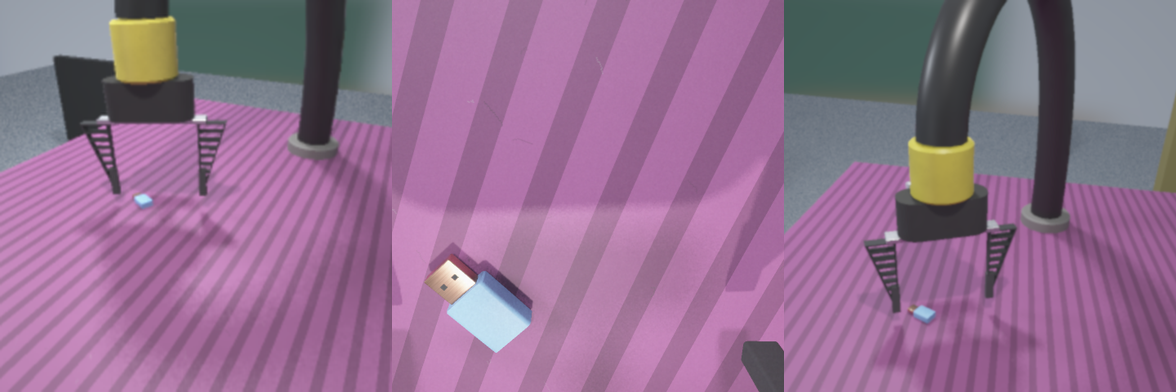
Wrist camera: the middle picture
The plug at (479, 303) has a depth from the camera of 133 mm.
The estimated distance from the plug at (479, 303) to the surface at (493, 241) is 20 mm.
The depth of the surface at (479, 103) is 121 mm.
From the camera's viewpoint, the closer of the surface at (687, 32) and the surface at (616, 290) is the surface at (687, 32).
